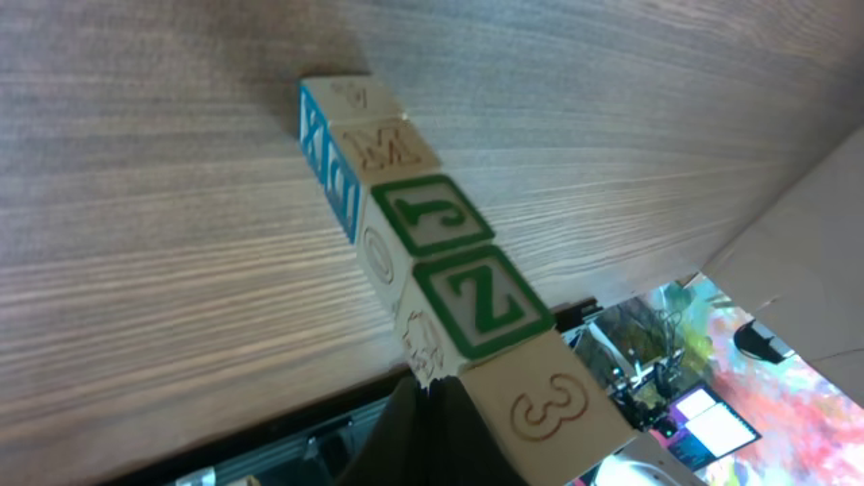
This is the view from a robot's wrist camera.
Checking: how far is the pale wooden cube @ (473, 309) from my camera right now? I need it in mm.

111 mm

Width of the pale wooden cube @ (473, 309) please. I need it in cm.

3.9 cm

